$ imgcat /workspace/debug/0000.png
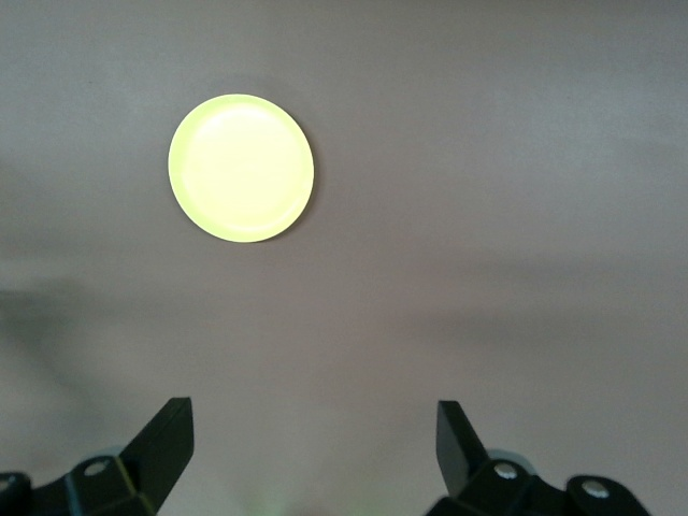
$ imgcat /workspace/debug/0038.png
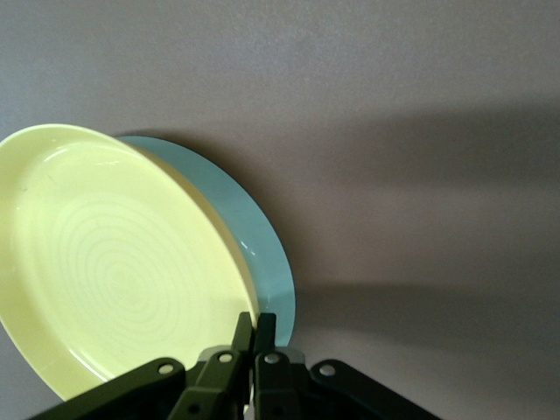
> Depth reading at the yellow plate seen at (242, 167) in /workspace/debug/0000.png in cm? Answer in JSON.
{"estimate_cm": 54.0}
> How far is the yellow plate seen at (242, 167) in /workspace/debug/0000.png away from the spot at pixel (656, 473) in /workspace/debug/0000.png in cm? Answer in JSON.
{"estimate_cm": 77.4}
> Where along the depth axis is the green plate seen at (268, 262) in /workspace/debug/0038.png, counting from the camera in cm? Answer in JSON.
{"estimate_cm": 17.5}
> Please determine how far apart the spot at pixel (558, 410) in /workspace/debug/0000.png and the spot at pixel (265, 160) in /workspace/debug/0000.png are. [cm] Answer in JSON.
{"estimate_cm": 56.0}
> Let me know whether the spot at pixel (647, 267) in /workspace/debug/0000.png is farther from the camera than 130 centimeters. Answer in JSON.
{"estimate": false}
